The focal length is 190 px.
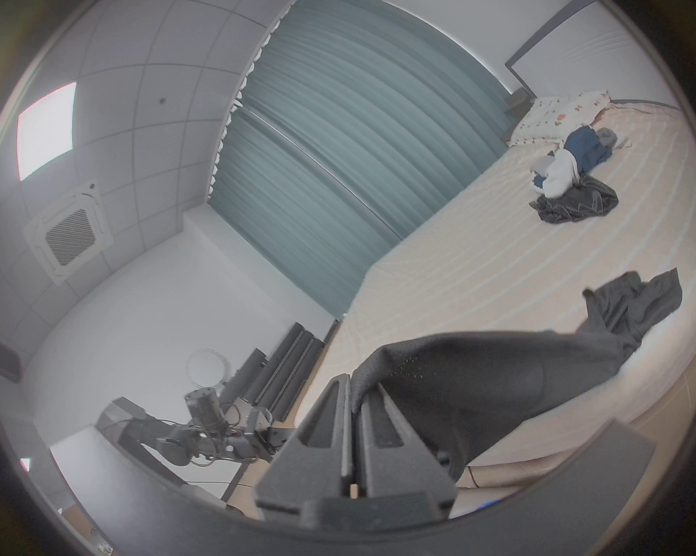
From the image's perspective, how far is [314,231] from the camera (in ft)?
7.240

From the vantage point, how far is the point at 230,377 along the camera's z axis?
6.307ft

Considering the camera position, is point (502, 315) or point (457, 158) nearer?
point (502, 315)

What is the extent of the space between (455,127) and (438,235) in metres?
1.080

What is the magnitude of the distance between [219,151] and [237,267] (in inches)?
64.92

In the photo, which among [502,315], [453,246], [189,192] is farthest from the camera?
[189,192]

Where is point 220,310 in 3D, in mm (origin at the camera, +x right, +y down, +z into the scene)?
(-1714, 438, 2233)

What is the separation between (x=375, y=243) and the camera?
79.67 inches

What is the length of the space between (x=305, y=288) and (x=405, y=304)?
7.372 feet

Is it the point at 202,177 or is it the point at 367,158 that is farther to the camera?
the point at 202,177

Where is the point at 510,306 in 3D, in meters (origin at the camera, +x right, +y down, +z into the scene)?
(0.382, 0.065, 0.352)

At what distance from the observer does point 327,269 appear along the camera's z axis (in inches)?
97.68

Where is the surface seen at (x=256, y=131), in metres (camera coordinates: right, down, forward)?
(-1.039, -1.676, 1.672)

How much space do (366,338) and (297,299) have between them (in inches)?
82.47

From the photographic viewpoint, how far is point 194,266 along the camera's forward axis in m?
2.265

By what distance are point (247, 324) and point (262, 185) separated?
183.4 cm

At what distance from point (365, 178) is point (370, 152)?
9.89 inches

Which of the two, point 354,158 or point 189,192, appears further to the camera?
point 189,192

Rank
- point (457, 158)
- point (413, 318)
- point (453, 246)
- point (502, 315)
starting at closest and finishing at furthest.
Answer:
point (502, 315), point (413, 318), point (453, 246), point (457, 158)

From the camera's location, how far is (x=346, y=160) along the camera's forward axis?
1630 mm

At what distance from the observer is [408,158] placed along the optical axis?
1441 millimetres

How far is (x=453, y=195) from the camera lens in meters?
1.474

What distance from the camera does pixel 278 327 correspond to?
8.522ft
